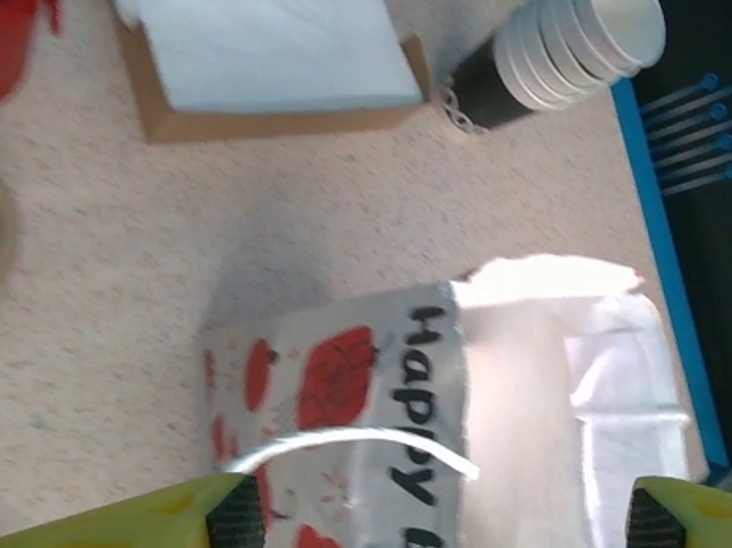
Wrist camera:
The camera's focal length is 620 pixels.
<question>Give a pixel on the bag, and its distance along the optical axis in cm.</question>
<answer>(354, 391), 23.3 cm</answer>
